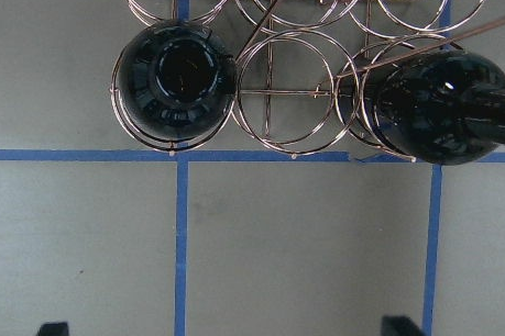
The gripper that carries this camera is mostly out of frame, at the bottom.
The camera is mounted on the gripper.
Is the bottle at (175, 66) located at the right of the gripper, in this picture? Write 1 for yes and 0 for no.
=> 0
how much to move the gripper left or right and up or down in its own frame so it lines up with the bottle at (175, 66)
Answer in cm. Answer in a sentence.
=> To line the gripper up with the bottle at (175, 66) in its own frame, it should move 1.7 cm to the left and 8.6 cm up.
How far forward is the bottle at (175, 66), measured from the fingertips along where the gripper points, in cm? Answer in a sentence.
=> Along the gripper's pointing direction, the bottle at (175, 66) lies ahead of the fingertips by 13.4 cm.
